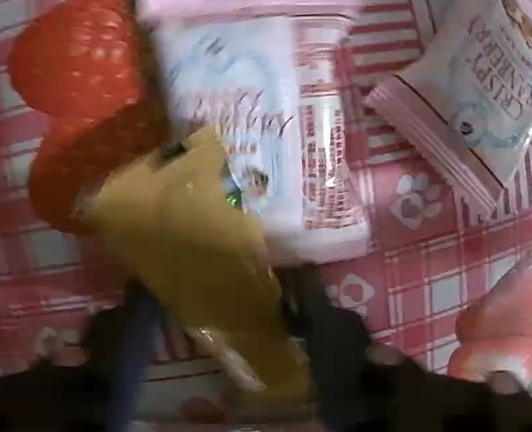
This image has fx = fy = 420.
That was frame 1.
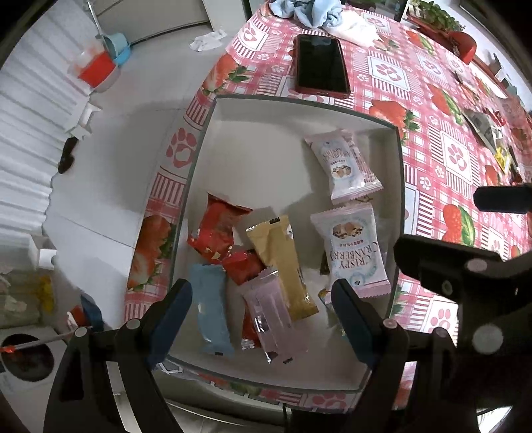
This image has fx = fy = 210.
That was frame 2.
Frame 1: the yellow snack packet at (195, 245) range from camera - 9.4 cm
